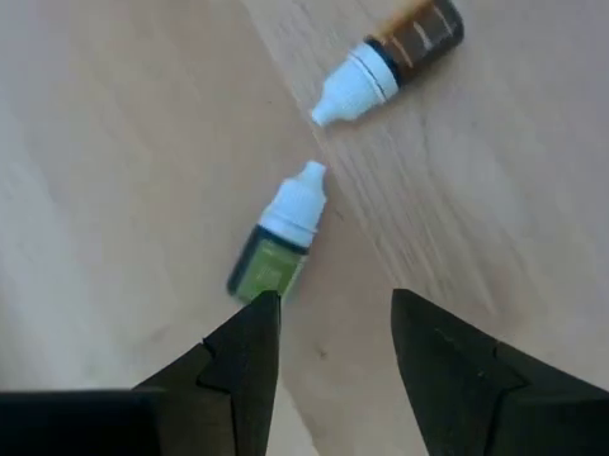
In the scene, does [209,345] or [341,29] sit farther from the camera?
[341,29]

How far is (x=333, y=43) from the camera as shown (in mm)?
138

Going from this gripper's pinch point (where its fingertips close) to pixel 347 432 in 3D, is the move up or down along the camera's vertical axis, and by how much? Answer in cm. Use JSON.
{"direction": "down", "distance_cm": 4.7}

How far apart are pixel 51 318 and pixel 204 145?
0.09 meters

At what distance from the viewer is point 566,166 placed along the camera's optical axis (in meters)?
0.12

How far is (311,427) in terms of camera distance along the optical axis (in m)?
0.14

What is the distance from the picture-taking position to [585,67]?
0.12 metres

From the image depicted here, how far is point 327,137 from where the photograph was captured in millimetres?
137

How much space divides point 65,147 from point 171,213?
0.171 ft

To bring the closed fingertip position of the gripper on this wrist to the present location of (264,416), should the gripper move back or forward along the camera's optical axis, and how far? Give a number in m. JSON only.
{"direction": "back", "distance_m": 0.026}

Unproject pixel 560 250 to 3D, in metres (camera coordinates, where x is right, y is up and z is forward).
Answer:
(0.077, -0.007, 0.124)

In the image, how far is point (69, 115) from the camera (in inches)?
6.12

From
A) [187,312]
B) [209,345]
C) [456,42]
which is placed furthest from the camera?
[187,312]

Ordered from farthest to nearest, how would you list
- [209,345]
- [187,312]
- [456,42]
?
[187,312] → [456,42] → [209,345]

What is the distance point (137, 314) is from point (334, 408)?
0.08 metres

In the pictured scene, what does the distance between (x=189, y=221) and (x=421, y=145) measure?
83 millimetres

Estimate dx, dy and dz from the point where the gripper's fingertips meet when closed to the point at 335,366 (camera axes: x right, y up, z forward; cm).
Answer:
(0.3, -2.6, 2.6)

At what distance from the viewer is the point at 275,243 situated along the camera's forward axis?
0.404 feet

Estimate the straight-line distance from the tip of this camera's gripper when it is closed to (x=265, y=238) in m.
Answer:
0.03

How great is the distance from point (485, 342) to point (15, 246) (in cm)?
17.0

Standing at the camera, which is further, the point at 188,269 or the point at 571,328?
the point at 188,269

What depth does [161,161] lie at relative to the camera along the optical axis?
14.8cm

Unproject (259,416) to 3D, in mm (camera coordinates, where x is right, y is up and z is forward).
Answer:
(-9, -36, 78)

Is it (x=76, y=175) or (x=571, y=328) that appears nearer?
(x=571, y=328)

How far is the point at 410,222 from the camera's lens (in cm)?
13.2

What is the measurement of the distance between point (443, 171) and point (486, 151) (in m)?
0.01

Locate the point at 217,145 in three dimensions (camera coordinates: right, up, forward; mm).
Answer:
(-31, 29, 144)
